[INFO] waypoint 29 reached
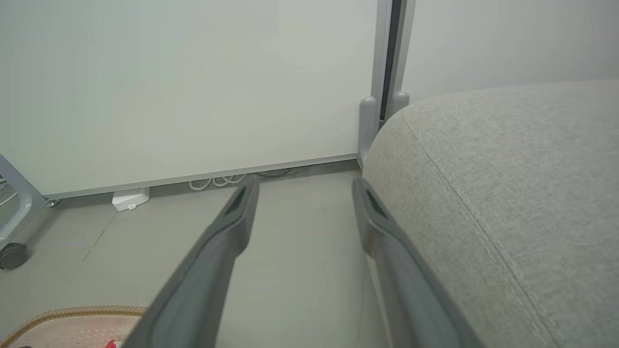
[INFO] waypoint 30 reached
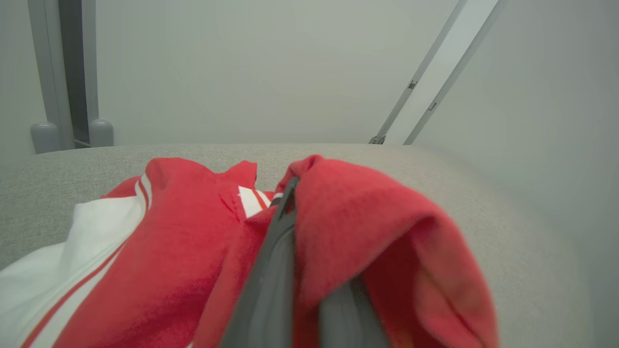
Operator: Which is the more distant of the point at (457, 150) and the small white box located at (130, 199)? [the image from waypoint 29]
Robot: The small white box located at (130, 199)
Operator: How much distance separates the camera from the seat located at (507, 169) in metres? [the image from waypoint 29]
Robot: Approx. 0.177m
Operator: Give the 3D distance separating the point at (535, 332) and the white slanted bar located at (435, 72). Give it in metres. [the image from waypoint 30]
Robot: Approx. 0.980m
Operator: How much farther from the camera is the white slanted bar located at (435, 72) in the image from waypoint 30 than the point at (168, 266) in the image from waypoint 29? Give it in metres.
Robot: 0.448m
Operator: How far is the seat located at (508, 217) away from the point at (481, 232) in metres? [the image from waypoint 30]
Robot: Approx. 0.183m
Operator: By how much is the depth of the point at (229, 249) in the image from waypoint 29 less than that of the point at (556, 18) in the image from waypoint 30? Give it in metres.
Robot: 0.596m
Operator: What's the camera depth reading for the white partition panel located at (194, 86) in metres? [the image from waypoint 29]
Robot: Approx. 0.499m
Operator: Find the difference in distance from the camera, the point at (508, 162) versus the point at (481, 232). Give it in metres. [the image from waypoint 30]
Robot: Approx. 0.416m
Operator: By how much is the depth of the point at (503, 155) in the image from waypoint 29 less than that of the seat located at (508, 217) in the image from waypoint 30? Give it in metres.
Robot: 0.312m
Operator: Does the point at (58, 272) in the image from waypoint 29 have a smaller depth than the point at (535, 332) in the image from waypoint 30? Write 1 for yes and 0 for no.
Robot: 0
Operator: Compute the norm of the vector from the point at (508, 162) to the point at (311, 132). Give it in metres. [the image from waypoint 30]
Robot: Approx. 0.698m
